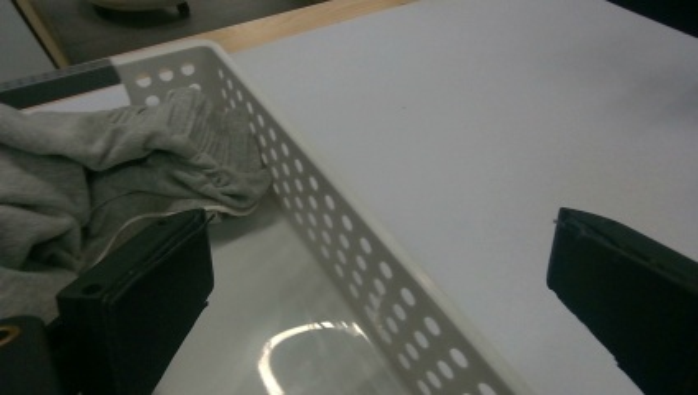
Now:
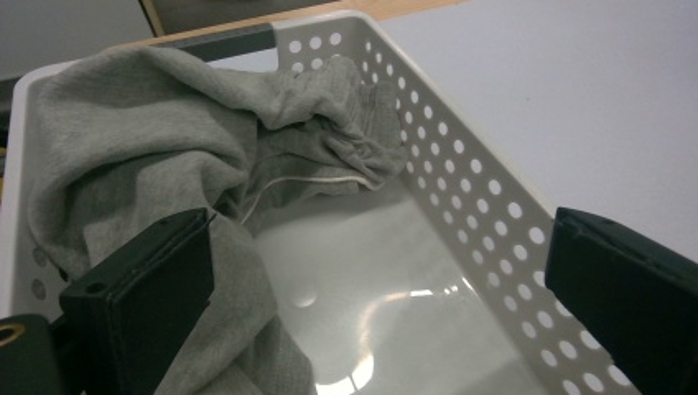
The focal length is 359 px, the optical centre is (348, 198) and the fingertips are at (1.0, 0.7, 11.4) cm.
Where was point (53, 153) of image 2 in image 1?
out of view
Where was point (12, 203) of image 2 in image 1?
out of view
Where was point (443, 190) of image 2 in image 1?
[301, 208]
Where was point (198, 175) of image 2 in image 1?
out of view
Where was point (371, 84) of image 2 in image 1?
[226, 111]
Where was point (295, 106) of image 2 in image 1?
[123, 144]
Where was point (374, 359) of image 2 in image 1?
out of view
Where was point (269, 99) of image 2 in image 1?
[88, 140]
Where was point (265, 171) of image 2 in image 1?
[117, 212]
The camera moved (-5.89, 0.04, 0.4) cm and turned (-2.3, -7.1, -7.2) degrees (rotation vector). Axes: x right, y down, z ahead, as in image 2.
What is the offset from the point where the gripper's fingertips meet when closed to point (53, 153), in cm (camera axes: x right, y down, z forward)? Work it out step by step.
In image 1: out of view, so can't triangulate
Depth ≈ 13.3 cm
Right of the camera ≈ -11.1 cm
Down from the camera ≈ -1.7 cm
From the fingertips = (right, down, depth) - fingertips = (-11.1, -1.7, 13.3) - (1.0, 0.7, 11.4) = (-12.1, -2.4, 1.9) cm
Is that point where the fingertips would close? no
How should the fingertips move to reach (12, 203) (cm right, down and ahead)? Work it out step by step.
In image 1: out of view, so can't triangulate
Depth ≈ 14.2 cm
Right of the camera ≈ -13.5 cm
Down from the camera ≈ 0.2 cm
From the fingertips = (right, down, depth) - fingertips = (-13.5, 0.2, 14.2) - (1.0, 0.7, 11.4) = (-14.5, -0.5, 2.8) cm
Is that point where the fingertips would close? no
